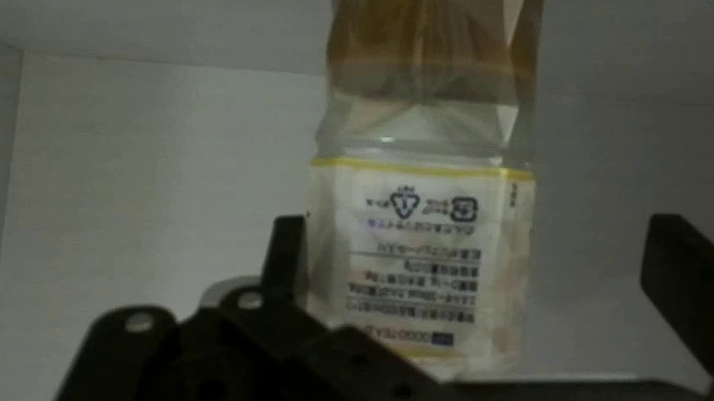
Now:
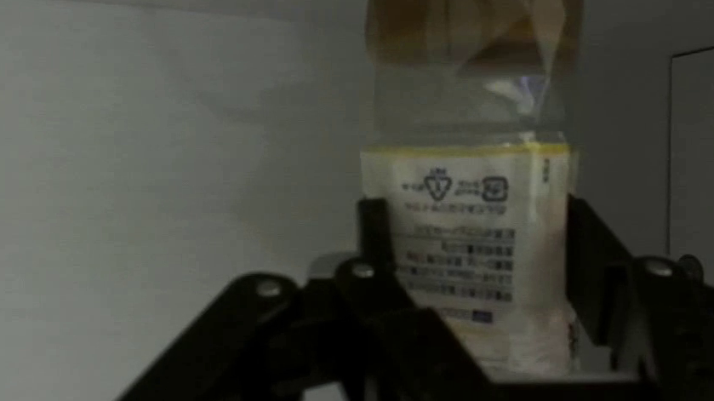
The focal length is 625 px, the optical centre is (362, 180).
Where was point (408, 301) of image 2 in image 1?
on the gripper
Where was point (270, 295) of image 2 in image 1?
on the gripper
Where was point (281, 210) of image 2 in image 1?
hidden
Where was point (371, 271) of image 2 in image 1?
on the gripper
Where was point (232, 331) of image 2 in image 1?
on the gripper
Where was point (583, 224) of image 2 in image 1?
on the gripper
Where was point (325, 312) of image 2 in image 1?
on the gripper
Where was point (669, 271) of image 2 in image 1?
on the gripper
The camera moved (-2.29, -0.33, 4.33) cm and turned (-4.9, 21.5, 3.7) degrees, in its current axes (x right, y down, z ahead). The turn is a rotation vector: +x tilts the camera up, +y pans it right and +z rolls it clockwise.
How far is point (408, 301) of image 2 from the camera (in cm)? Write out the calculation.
Match in image 1: it moves with the camera, so can't triangulate
Depth by eye ≈ 11.2 cm
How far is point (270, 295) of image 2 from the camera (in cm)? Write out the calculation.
Match in image 1: it moves with the camera, so can't triangulate
Depth by eye ≈ 11.4 cm
